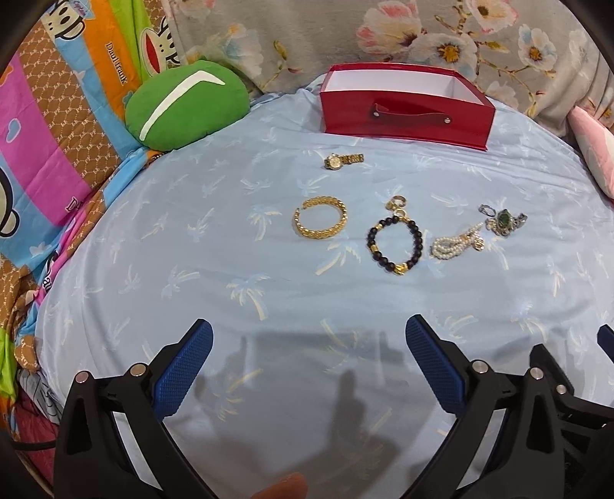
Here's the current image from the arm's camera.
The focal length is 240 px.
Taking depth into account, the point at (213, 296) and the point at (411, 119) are 38.6 cm apart.
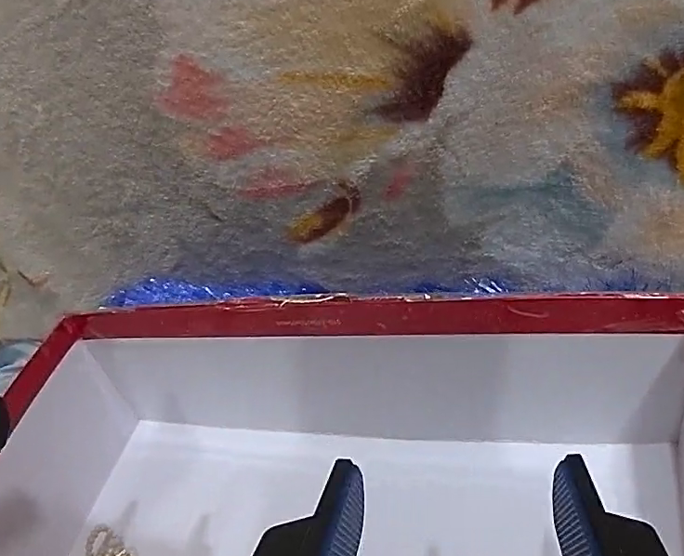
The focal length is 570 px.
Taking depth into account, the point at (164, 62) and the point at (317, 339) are 15.9 cm apart.
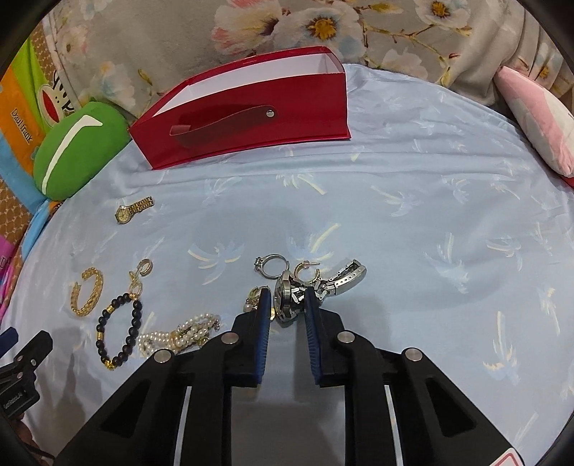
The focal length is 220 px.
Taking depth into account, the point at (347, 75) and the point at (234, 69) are 25.1 cm apart.
